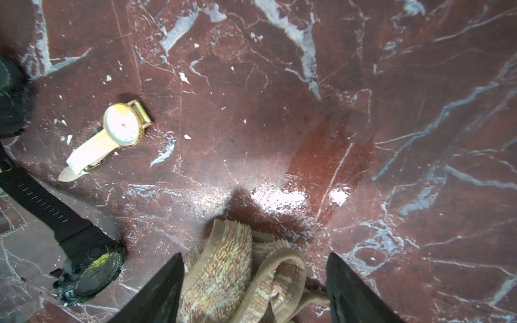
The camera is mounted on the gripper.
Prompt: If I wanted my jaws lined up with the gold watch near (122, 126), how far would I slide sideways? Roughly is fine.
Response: 0.10 meters to the left

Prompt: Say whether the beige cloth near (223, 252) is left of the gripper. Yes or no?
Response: Yes

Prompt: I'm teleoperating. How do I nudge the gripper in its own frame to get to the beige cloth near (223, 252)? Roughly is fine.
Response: 0.02 meters to the left, 0.02 meters down, 0.02 meters forward

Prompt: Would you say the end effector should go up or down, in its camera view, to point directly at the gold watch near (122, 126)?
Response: Up

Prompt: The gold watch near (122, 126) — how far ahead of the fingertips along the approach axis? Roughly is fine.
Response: 0.07 meters

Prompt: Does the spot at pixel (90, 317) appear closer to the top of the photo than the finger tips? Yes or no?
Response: No

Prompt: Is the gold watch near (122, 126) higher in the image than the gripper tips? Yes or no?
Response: Yes

